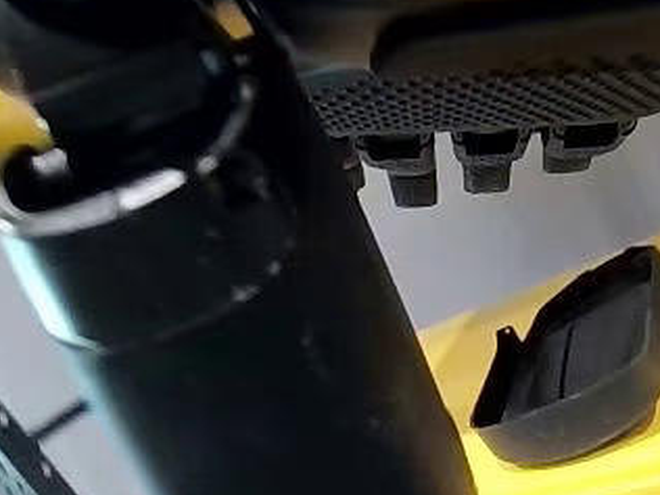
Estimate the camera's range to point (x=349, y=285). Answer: Roughly 6.5 centimetres from the viewpoint.
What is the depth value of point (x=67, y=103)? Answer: It's 6.0 centimetres away.
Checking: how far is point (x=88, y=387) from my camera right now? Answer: 6.4 centimetres.
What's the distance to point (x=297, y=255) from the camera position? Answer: Close to 6.1 centimetres.
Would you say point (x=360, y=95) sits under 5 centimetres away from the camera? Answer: No
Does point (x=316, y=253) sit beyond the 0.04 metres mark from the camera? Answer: Yes
